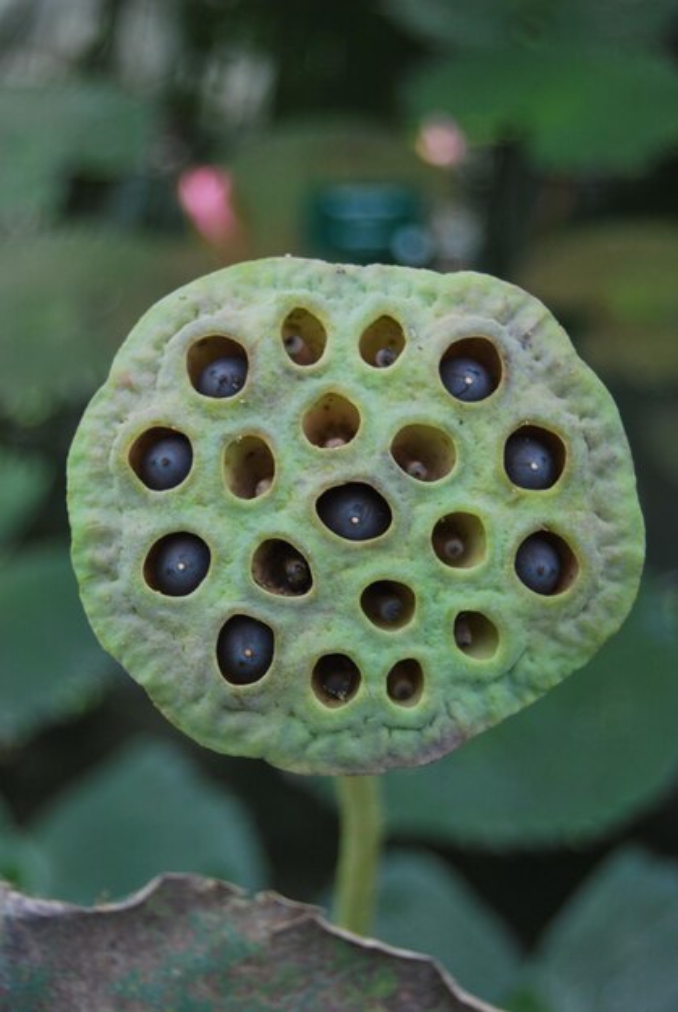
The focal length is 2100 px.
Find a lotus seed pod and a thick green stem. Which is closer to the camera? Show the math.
Lotus seed pod: pixel (350, 510), depth ~ 35.3 cm
Thick green stem: pixel (358, 851), depth ~ 41.8 cm
Compare the depths: 35.3 < 41.8
Closer: lotus seed pod
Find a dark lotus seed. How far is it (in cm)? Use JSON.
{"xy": [355, 511], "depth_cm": 35.2}
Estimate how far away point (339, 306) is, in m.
0.359
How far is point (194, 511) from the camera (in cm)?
35.2
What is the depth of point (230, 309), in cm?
36.0
